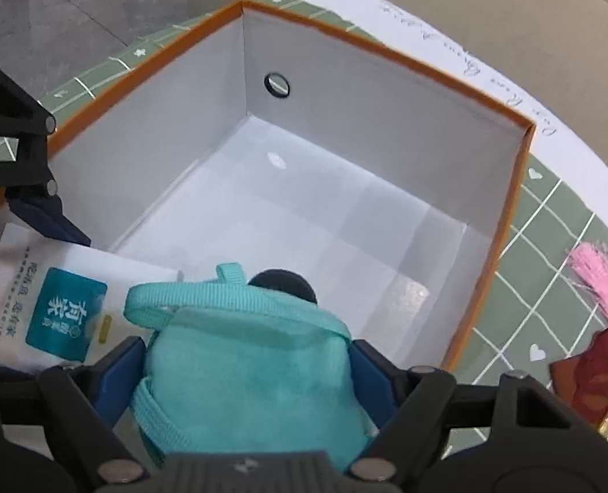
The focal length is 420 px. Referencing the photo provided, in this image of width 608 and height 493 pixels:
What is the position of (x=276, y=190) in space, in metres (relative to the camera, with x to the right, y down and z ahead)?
(-0.021, -0.043, 0.325)

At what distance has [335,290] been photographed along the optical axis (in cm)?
28.7

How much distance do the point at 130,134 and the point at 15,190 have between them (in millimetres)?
109

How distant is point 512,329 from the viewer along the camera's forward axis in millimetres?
283

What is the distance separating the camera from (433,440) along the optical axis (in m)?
0.072

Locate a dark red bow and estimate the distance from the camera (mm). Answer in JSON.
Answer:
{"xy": [600, 369], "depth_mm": 264}

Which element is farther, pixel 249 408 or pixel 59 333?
pixel 59 333

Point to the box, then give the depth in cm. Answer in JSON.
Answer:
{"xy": [370, 111], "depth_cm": 29.2}

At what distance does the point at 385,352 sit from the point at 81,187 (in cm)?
21.3

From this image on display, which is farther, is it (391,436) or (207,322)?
(207,322)

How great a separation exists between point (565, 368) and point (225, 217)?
0.276 meters

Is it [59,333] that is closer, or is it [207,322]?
[207,322]

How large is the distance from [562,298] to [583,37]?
0.532 metres

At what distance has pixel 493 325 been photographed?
283 mm

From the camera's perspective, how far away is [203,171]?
0.327 m

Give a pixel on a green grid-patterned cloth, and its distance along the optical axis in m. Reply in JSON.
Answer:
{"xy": [560, 249], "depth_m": 0.323}

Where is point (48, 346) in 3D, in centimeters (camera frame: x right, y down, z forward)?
(-11.1, 4.5, 16.1)

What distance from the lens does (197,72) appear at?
26.9cm

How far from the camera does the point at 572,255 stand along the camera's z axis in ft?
1.043

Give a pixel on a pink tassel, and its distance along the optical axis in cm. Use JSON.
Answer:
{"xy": [600, 283], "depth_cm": 30.3}

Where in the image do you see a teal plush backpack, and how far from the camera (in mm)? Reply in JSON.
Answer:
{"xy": [249, 375], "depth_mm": 122}

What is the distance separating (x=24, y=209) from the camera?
0.497 ft
